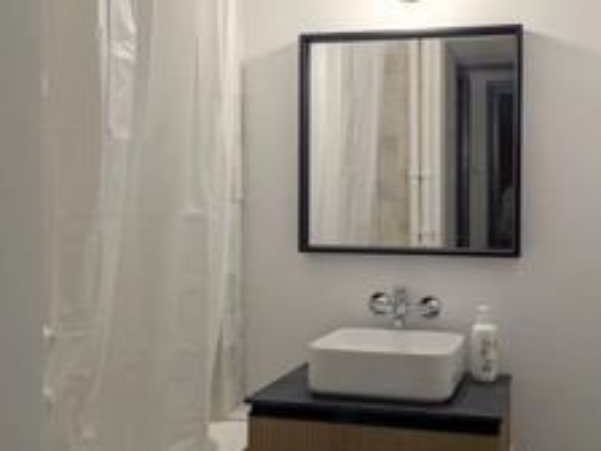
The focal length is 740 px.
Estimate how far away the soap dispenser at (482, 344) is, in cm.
206.0
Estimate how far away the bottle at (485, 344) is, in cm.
206.0
